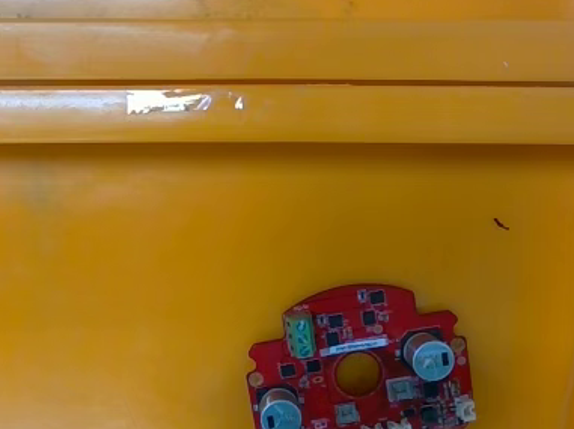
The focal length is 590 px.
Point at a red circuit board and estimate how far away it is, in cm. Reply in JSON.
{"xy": [380, 322], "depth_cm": 24.1}
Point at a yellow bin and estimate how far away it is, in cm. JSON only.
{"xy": [94, 164], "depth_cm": 22.8}
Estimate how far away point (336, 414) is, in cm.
24.7
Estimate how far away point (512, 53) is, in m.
0.155
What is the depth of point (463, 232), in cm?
23.5
